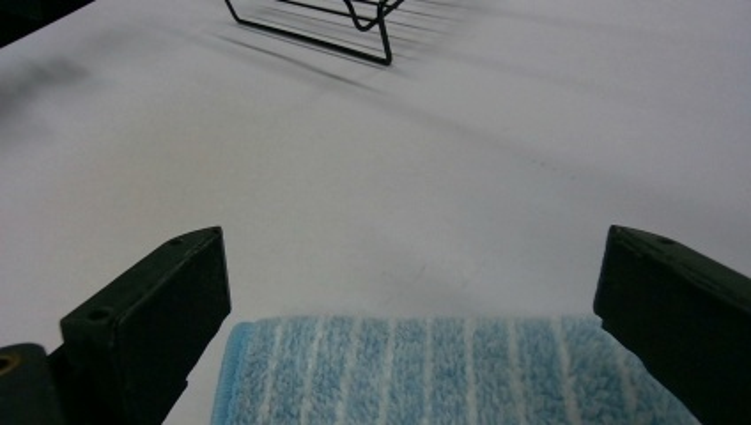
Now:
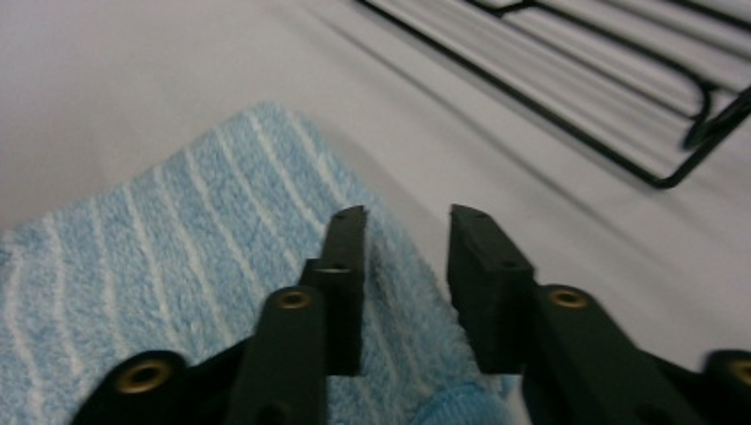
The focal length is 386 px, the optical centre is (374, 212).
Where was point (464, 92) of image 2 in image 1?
[297, 50]
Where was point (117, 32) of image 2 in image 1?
[91, 72]
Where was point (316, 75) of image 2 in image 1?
[215, 63]
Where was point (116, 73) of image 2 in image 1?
[92, 91]
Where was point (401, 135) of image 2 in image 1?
[260, 77]
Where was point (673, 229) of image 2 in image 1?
[392, 79]
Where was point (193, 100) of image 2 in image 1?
[142, 91]
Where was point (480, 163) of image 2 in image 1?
[301, 78]
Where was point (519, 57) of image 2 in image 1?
[329, 27]
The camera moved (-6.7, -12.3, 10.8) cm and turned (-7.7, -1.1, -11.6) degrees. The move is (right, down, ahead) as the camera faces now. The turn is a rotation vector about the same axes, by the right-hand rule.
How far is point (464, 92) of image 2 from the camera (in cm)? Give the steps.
Match in image 1: (297, 50)
Lens distortion: small
Without the rotation = (297, 50) rotated by (7.7, 1.1, 11.6) degrees = (341, -27)
Parallax in x = 341 − 464 = -123 px
Pixels from centre = 341 − 374 = -33 px
Depth = (focal length × move right − pixels from centre × move ahead) / parallax = (386 × (-6.7) − (-33) × 10.8) / (-123) = (-2586.2 − (-356.4)) / (-123) = -2229.8 / (-123) = 18.1 cm
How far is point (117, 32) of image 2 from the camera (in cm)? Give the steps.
Match in image 1: (91, 72)
Lens distortion: small
Without the rotation = (91, 72) rotated by (7.7, 1.1, 11.6) degrees = (124, -46)
Parallax in y = -46 − 32 = -78 px
Pixels from centre = -46 − 212 = -258 px
Depth = (focal length × move down − pixels from centre × move ahead) / parallax = (386 × (-12.3) − (-258) × 10.8) / (-78) = (-4747.8 − (-2786.4)) / (-78) = -1961.4 / (-78) = 25.1 cm
